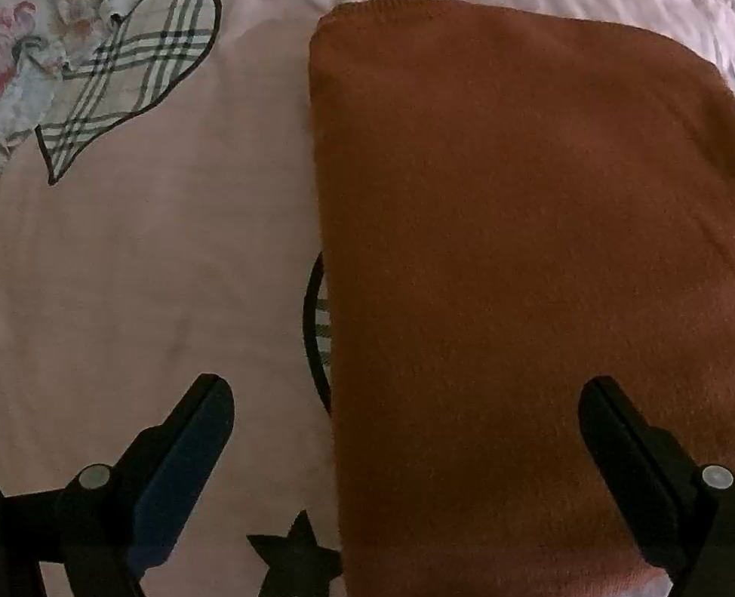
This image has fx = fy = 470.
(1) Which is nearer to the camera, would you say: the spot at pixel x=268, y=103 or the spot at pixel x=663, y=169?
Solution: The spot at pixel x=663, y=169.
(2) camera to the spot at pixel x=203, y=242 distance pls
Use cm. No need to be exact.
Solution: 22 cm.
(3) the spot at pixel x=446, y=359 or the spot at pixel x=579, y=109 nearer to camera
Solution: The spot at pixel x=446, y=359.
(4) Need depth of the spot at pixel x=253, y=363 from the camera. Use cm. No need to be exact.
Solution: 20 cm.
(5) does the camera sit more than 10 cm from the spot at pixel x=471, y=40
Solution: Yep.
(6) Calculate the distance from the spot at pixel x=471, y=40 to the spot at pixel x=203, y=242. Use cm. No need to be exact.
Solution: 18 cm.
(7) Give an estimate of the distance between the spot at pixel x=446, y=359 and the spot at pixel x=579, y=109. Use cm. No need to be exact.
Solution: 14 cm.
